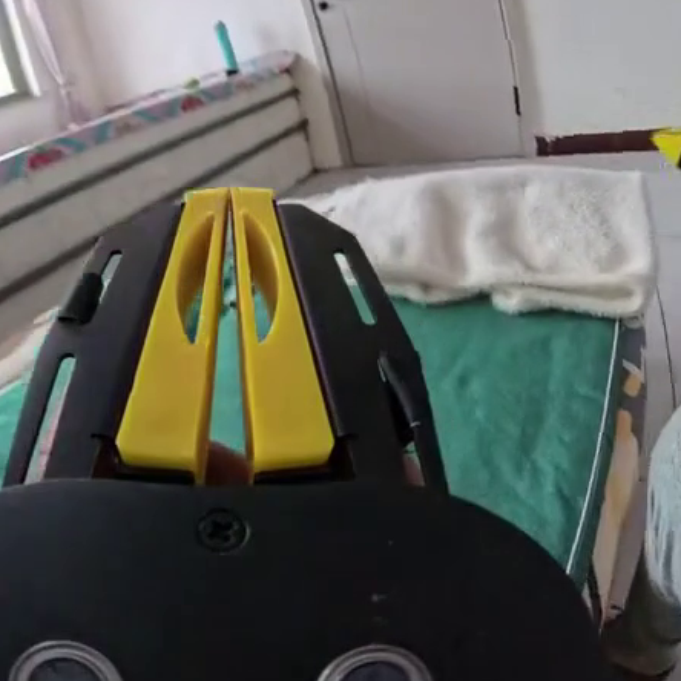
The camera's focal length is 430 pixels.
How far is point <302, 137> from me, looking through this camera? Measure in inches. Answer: 97.4 in
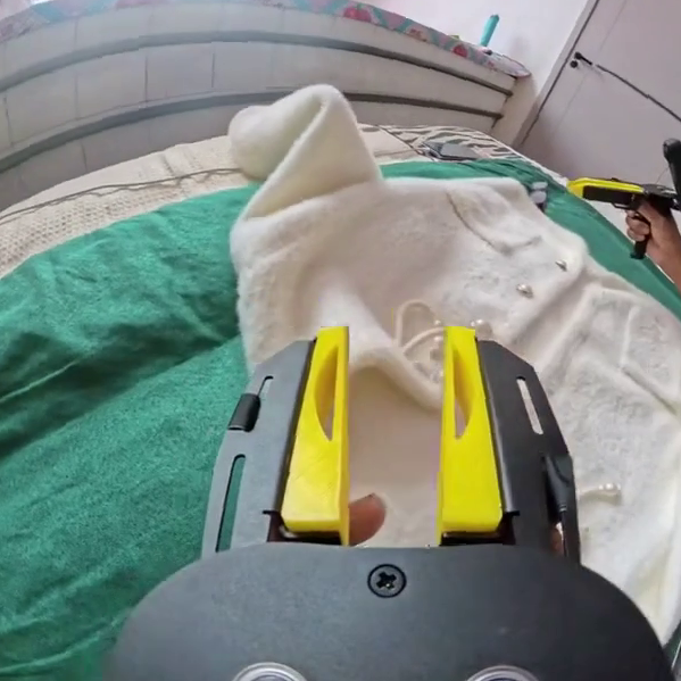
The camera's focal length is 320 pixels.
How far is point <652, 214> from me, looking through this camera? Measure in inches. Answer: 11.3 in
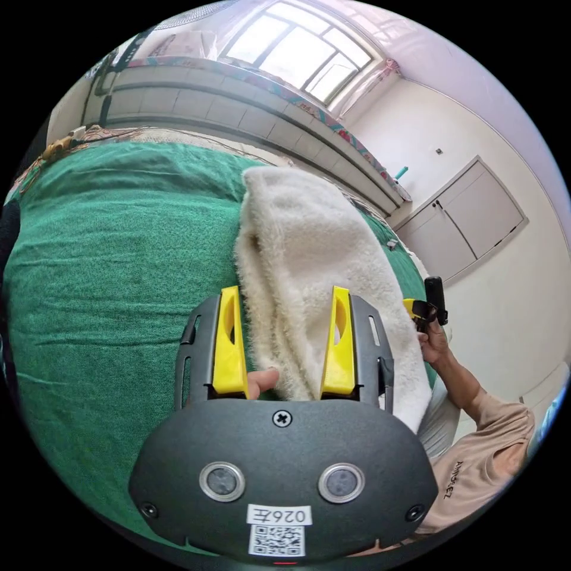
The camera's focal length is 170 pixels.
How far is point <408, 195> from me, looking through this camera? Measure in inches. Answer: 74.3 in
